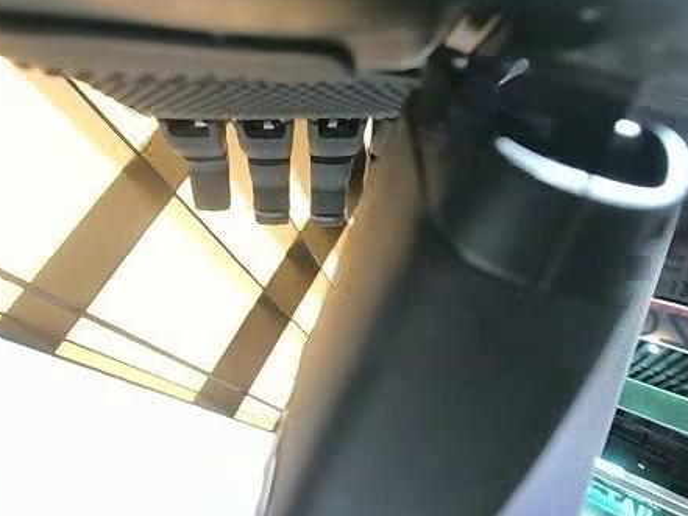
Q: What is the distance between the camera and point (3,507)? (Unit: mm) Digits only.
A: 252
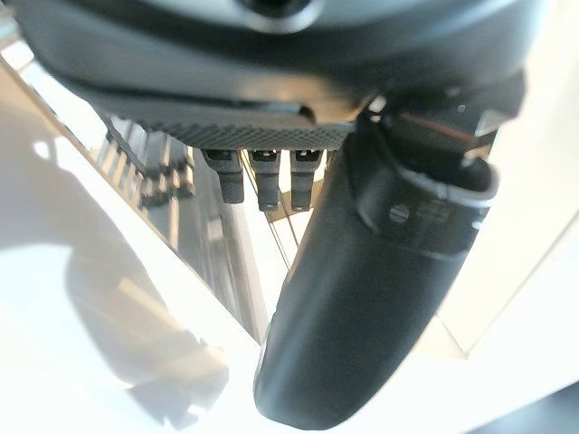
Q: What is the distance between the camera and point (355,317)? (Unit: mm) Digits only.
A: 63
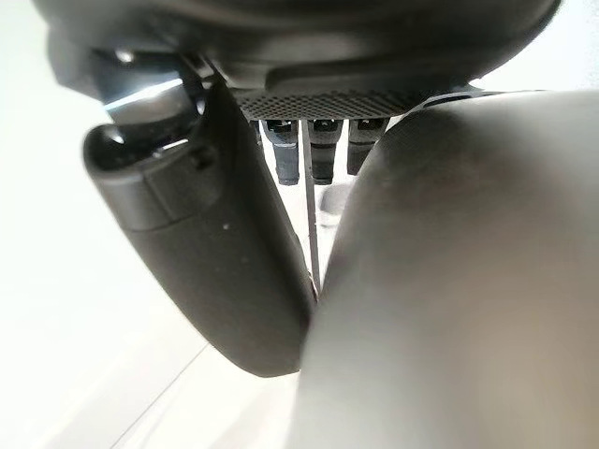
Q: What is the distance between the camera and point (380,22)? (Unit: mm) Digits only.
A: 45
